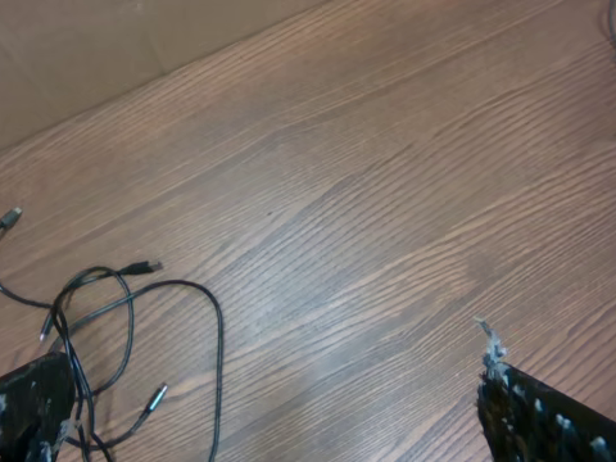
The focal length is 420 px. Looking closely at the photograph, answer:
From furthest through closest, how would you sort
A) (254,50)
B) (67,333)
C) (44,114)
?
(254,50)
(44,114)
(67,333)

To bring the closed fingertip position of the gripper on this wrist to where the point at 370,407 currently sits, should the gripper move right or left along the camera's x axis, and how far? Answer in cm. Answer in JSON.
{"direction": "right", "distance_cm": 7.4}

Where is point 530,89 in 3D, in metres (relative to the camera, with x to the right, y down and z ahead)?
(0.303, -0.194, 0.586)

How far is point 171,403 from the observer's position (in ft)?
1.45

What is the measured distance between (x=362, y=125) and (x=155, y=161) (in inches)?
10.74

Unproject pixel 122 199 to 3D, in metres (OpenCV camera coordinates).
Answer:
(-0.232, -0.039, 0.507)

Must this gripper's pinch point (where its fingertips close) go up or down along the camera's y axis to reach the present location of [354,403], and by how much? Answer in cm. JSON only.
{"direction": "down", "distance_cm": 15.3}

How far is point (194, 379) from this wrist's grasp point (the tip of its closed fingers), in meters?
0.40

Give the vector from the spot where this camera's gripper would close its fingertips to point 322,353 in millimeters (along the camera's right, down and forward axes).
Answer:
(23, 103, 373)

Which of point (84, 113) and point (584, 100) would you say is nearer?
point (84, 113)

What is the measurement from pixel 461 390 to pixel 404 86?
0.39 m

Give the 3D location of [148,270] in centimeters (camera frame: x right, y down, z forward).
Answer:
(-18.9, 4.6, 48.0)

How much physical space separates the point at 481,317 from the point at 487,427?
427mm

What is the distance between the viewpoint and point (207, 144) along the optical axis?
53.5 centimetres

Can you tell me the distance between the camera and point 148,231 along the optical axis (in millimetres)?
496

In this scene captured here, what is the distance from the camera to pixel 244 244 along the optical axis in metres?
0.50

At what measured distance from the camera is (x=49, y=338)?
45.4 cm

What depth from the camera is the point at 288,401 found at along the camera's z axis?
45.0cm

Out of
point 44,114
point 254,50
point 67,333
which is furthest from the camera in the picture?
point 254,50

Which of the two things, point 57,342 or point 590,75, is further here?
point 590,75

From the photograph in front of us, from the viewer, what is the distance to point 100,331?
459 mm

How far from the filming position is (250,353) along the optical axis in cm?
46.3

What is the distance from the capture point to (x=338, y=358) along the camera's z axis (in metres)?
0.47

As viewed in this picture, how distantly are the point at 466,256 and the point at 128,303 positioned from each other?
0.40 meters

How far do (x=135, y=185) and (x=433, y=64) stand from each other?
0.43m

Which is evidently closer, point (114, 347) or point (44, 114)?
point (114, 347)

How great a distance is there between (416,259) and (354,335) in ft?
0.38
